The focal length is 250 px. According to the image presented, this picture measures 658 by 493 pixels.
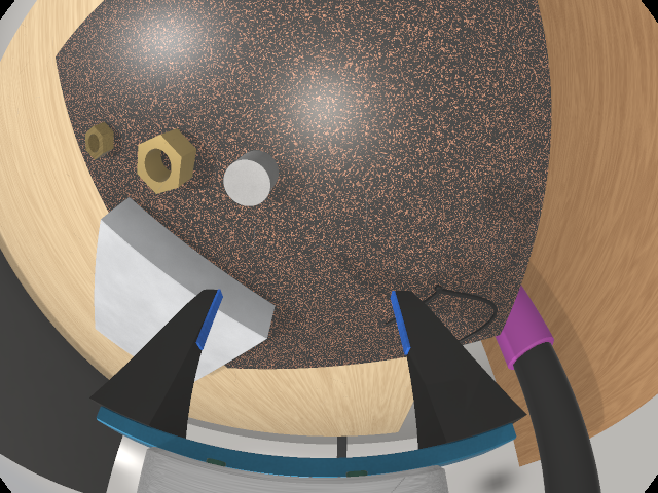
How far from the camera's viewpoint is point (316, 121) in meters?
0.14

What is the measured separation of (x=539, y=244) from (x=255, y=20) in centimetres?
65.6

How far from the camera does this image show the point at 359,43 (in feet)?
0.36

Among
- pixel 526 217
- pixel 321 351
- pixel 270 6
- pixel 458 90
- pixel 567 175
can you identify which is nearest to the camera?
pixel 270 6

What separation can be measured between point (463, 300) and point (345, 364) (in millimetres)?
166

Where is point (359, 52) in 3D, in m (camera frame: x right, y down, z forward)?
(0.018, -0.112, 0.113)

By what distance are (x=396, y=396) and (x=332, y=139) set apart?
0.42 m

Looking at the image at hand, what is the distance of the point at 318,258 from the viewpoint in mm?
198

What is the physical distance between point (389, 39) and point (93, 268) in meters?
0.40

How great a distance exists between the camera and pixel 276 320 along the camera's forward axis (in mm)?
247

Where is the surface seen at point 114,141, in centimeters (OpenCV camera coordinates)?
(-17.6, -8.7, 13.7)

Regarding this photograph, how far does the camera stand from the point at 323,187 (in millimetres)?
164

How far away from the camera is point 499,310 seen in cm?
23.5

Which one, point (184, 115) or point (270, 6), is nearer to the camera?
point (270, 6)

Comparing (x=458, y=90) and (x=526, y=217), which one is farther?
(x=526, y=217)

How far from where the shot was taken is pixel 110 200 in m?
0.17

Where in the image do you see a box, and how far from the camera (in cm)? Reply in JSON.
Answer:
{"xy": [161, 285], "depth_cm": 16.9}

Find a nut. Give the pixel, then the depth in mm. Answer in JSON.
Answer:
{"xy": [155, 165], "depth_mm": 144}

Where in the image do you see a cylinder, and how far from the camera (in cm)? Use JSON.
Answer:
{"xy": [251, 178], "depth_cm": 13.7}

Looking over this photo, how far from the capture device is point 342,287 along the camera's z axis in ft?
0.71
